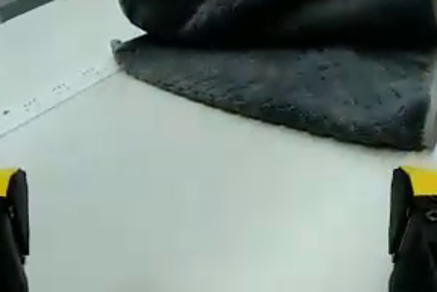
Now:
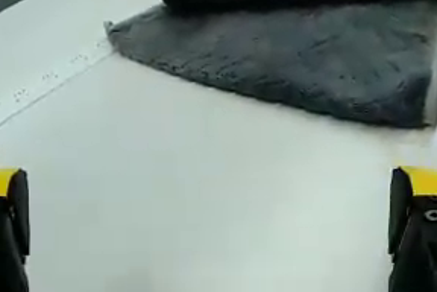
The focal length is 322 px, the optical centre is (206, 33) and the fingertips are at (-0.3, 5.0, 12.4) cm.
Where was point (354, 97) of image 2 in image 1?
[356, 120]
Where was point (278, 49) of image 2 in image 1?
[283, 74]
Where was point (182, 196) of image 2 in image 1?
[187, 211]
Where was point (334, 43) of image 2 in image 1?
[337, 69]
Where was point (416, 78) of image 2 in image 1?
[416, 102]
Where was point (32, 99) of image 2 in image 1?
[41, 110]
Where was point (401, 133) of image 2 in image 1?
[400, 154]
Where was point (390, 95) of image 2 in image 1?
[391, 118]
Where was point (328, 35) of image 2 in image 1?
[332, 62]
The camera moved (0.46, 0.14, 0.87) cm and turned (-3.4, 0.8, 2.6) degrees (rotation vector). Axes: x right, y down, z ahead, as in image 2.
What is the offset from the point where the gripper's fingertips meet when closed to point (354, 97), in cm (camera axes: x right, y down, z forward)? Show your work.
Match in image 1: (356, 120)
Lens distortion: too large to triangulate
Estimated depth ≈ 19.2 cm
Right of the camera ≈ 9.7 cm
Down from the camera ≈ 4.2 cm
Offset = (right, down, depth) − fingertips = (9.7, 4.2, 19.2) − (-0.3, 5.0, 12.4) = (10.0, -0.8, 6.8) cm
Between the fingers? no
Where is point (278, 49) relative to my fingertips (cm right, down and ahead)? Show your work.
Match in image 1: (283, 74)
Lens distortion: small
With the camera's turn undone = (283, 74) rotated by (3.4, -0.8, -2.6) degrees = (279, 51)
Disparity in y = 51 − 49 = 2 px, too small to triangulate
Estimated depth ≈ 26.4 cm
Right of the camera ≈ 6.1 cm
Down from the camera ≈ 1.4 cm
Offset = (right, down, depth) − fingertips = (6.1, 1.4, 26.4) − (-0.3, 5.0, 12.4) = (6.4, -3.6, 14.0) cm
Between the fingers? no
